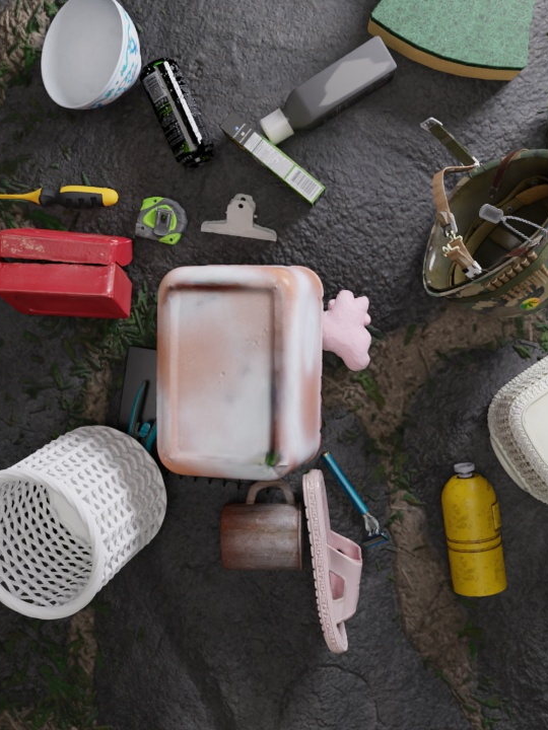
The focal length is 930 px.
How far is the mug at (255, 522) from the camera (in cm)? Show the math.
Edge pixels: (261, 481), (261, 570)
Real size across the line of sight ≈ 11.8 cm
Apparent size = 570 - 481 = 89 px
Depth = focal length * real size / apparent size = 930 * 11.8 / 89 = 123.3 cm
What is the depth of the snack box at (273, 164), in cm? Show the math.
Edge pixels: (225, 119), (319, 197)
Real size across the line of sight ≈ 15.4 cm
Apparent size = sqrt((319 - 225)^2 + (197 - 119)^2) = 122 px
Depth = focal length * real size / apparent size = 930 * 15.4 / 122 = 117.4 cm
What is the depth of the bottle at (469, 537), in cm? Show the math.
Edge pixels: (465, 462), (483, 596)
Real size across the line of sight ≈ 17.7 cm
Apparent size = sqrt((483 - 465)^2 + (596 - 462)^2) = 135 px
Depth = focal length * real size / apparent size = 930 * 17.7 / 135 = 121.9 cm
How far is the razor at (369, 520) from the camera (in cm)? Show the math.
Edge pixels: (322, 455), (384, 544)
Real size across the line of sight ≈ 14.5 cm
Apparent size = sqrt((384 - 322)^2 + (544 - 455)^2) = 108 px
Depth = focal length * real size / apparent size = 930 * 14.5 / 108 = 124.9 cm
